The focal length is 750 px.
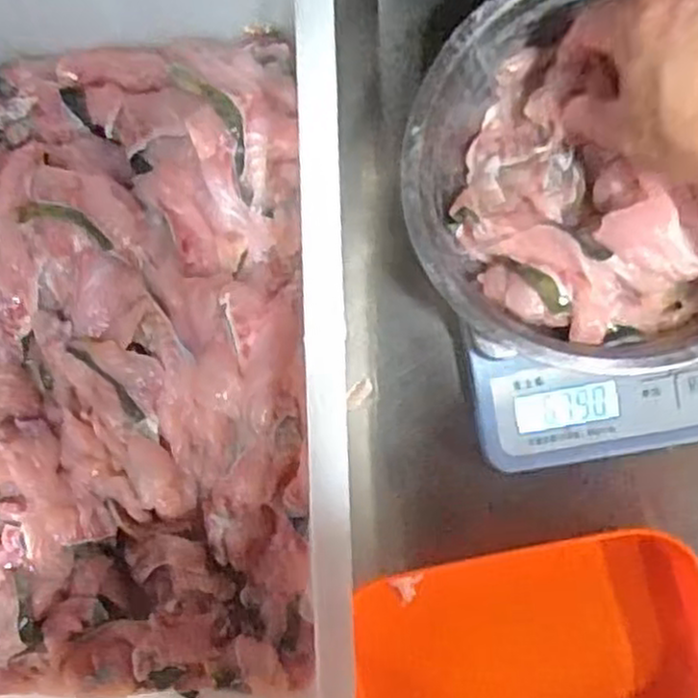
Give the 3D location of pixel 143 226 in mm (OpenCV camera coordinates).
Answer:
(-132, -73, 488)

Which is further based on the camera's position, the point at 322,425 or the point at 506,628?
the point at 506,628

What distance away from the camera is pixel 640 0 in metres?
0.39

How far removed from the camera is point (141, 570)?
0.49 meters

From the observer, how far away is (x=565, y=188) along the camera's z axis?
0.47m

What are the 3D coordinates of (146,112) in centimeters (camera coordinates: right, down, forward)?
(-13.2, -14.4, 50.7)

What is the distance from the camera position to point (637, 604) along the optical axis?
1.563 feet

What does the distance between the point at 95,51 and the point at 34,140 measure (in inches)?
2.81

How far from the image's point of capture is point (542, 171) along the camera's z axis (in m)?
0.46

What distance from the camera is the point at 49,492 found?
1.594 feet

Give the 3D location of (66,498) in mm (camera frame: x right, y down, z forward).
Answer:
(-196, 103, 491)

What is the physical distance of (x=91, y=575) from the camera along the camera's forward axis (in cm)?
48.3

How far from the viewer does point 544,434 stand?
49.4 centimetres

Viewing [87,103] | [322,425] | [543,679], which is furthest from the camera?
[87,103]

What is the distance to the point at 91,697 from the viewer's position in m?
0.44

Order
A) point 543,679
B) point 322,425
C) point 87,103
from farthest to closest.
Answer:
point 87,103 → point 543,679 → point 322,425

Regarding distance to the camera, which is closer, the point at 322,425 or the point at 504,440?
the point at 322,425

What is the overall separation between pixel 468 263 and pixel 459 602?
0.21m

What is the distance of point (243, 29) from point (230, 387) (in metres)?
0.23

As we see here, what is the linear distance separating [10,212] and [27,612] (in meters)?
0.26

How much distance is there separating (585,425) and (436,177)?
17.7cm

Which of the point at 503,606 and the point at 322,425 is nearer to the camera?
the point at 322,425

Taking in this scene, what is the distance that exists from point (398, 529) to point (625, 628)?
0.27 meters
